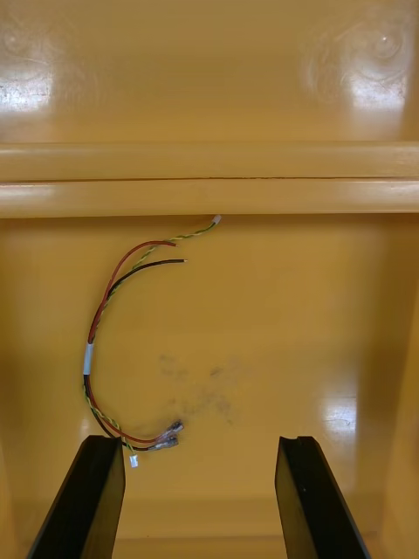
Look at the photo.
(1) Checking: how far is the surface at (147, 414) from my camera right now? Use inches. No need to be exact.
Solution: 10 inches
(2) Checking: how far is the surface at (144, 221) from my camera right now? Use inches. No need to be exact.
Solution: 8 inches
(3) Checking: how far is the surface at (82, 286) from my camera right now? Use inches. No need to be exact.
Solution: 9 inches
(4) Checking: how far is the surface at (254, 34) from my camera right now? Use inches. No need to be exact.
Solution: 7 inches
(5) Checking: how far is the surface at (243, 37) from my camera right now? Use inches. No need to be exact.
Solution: 7 inches
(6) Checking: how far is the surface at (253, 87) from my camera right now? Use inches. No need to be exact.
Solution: 8 inches
